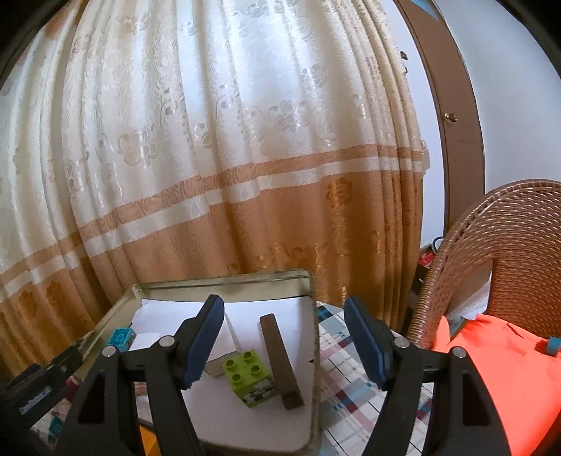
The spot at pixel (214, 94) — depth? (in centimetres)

32.8 centimetres

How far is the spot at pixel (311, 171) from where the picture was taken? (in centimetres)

47.1 centimetres

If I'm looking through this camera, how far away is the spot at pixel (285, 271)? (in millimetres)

254 millimetres

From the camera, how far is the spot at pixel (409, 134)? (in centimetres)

48.3 centimetres

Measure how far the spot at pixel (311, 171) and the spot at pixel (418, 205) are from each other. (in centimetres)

36.2 centimetres

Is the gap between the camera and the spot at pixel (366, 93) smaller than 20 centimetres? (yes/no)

no

